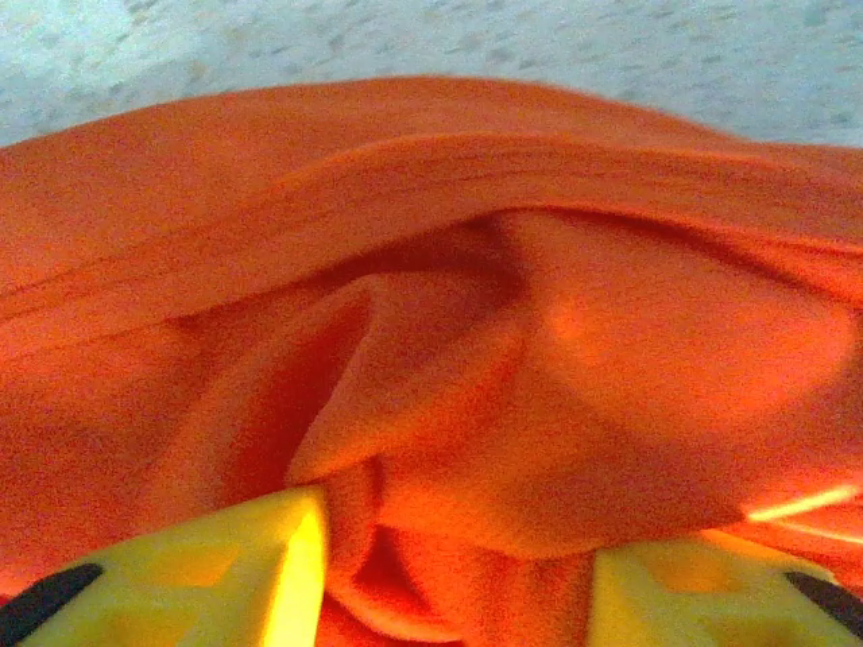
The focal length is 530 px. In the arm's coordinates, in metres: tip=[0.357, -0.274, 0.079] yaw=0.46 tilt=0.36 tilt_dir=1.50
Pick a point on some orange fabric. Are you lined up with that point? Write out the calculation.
Orange fabric: pixel (595, 378)
Where the gripper would land: (438, 515)
Offset right in the picture ≈ 0.018 m
Offset up in the picture ≈ 0.030 m
Picture right, in the arm's axes = (cos(yaw), sin(yaw)) = (cos(0.46), sin(0.46)) = (0.896, 0.444)
Picture up, in the arm's axes = (-sin(yaw), cos(yaw)) = (-0.444, 0.896)
Move = offset right × picture right + offset up × picture up = 0.018 × (0.896, 0.444) + 0.030 × (-0.444, 0.896) = (0.003, 0.035) m
Target = tip + move = (0.357, -0.274) + (0.003, 0.035) = (0.360, -0.239) m
Distance to move = √(0.003² + 0.035²) = 0.035 m
Lined up (within 0.02 m)? 0.035 ≥ 0.02, so no
